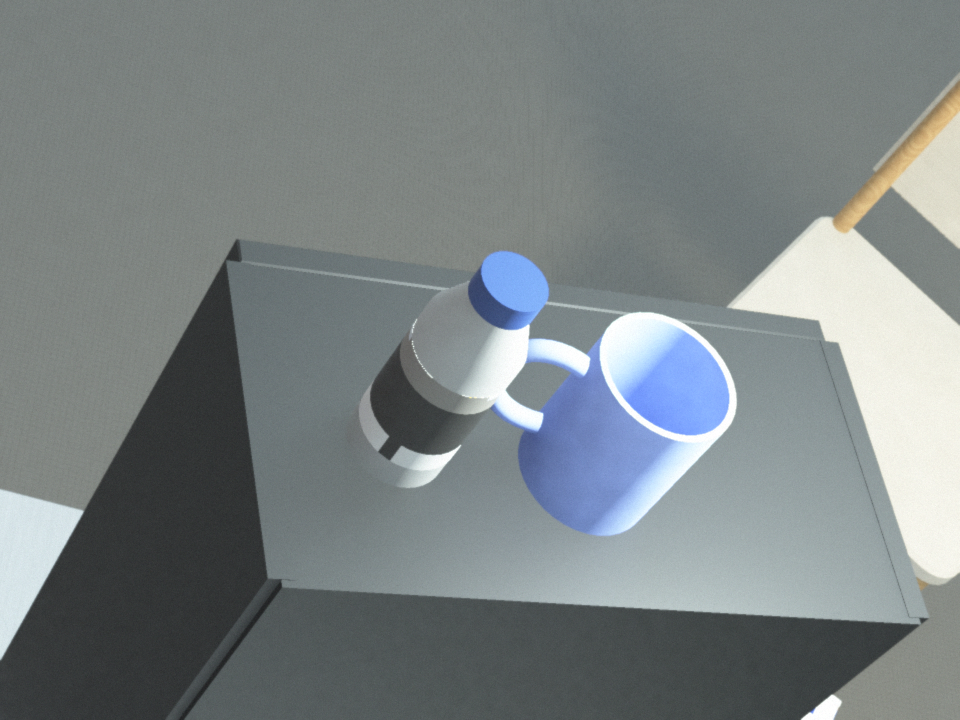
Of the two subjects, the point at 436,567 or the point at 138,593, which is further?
the point at 138,593

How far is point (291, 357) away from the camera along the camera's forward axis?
891 mm

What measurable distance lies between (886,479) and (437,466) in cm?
174.6

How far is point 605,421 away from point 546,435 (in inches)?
1.70

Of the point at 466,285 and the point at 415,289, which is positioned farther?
the point at 415,289

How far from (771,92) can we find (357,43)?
0.849 metres

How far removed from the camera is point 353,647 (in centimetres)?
87.8

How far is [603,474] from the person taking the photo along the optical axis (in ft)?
2.868

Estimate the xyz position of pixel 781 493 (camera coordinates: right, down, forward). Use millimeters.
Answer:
(147, 65, 976)

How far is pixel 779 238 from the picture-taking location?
11.341 feet

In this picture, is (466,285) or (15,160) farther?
(15,160)

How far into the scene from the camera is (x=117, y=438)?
2624 mm

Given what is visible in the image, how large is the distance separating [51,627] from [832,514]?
0.433m

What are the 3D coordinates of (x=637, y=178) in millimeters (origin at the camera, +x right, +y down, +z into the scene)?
(267, -307, 3384)

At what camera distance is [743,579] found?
36.72 inches

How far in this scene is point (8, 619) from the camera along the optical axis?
4.685 ft

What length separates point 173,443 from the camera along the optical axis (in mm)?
946

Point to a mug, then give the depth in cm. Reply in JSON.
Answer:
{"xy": [603, 438], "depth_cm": 86.2}
